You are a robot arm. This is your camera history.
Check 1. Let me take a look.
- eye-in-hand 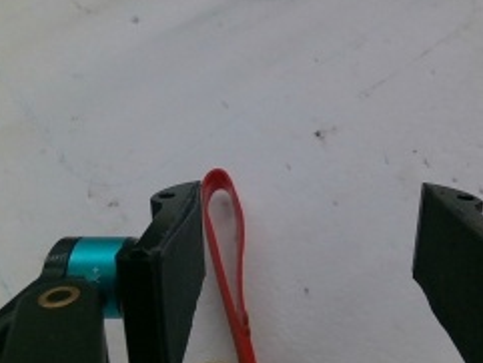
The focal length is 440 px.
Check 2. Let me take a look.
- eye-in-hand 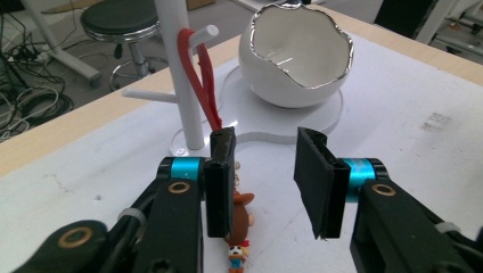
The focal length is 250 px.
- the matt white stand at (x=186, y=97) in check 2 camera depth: 21.9 cm.
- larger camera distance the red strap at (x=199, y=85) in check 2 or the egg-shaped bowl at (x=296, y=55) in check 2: The egg-shaped bowl.
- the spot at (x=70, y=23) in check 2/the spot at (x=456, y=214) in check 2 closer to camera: The spot at (x=456, y=214) in check 2.
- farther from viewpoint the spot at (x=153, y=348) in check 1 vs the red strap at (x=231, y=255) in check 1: The red strap at (x=231, y=255) in check 1.
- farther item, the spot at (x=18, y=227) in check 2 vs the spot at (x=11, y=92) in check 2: The spot at (x=11, y=92) in check 2.
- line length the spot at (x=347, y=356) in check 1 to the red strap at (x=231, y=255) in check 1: 6.8 cm.
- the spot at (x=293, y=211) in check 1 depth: 21.4 cm.
